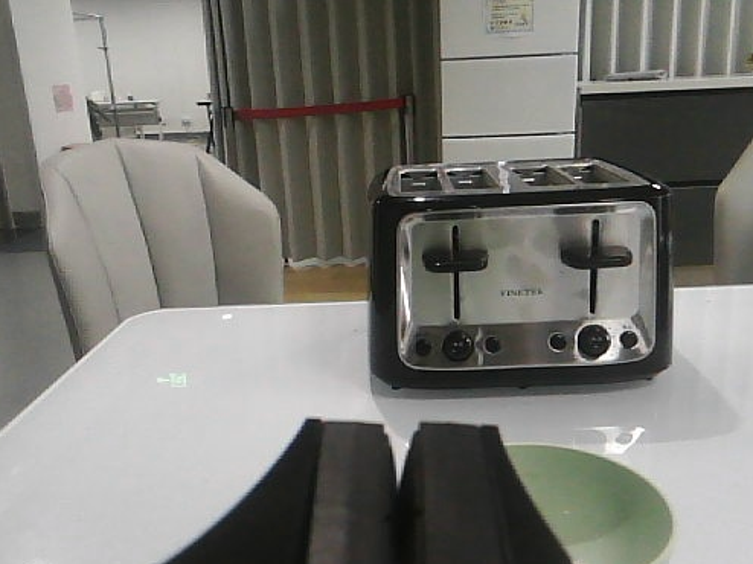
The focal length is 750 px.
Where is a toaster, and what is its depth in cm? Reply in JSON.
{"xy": [522, 276], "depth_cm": 62.7}
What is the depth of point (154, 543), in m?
0.466
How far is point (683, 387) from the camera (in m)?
0.651
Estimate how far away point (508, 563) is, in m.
0.083
